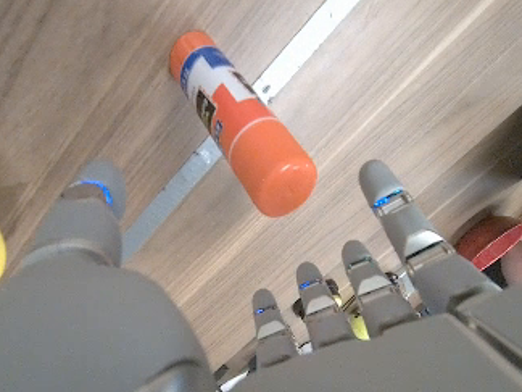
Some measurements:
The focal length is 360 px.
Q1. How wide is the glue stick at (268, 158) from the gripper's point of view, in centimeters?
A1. 2.4 centimeters.

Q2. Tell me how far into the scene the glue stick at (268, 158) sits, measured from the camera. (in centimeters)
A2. 12.9 centimeters.

